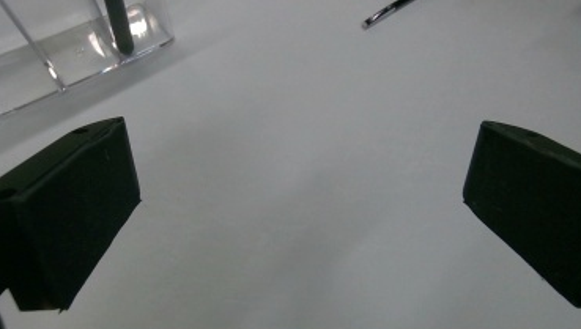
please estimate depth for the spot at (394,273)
about 6.9 in
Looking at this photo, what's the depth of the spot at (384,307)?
about 6.5 in
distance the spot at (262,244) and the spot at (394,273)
about 2.7 in
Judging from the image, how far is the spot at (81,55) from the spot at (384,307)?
about 9.3 in
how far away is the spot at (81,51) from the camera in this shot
about 8.5 in
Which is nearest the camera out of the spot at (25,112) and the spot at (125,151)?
the spot at (125,151)
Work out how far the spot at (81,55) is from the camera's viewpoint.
about 8.6 in
